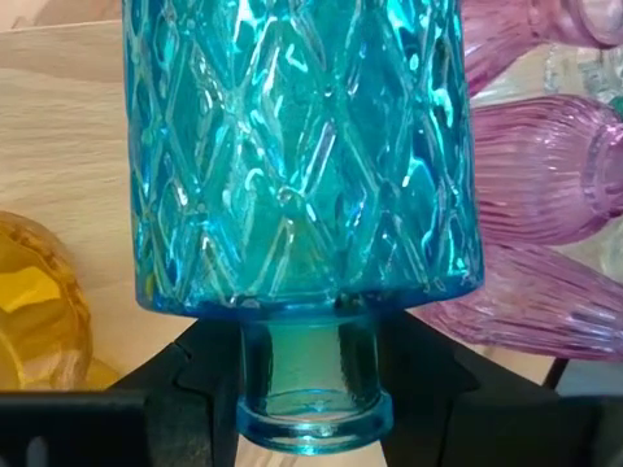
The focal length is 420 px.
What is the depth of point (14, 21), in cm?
19.7
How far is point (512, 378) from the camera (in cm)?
6.3
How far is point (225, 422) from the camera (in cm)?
7.2
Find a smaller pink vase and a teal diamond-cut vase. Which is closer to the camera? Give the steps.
Smaller pink vase: pixel (548, 309), depth: about 19.8 cm
Teal diamond-cut vase: pixel (306, 222), depth: about 6.9 cm
Compare the depths: 6.9 < 19.8
Answer: teal diamond-cut vase
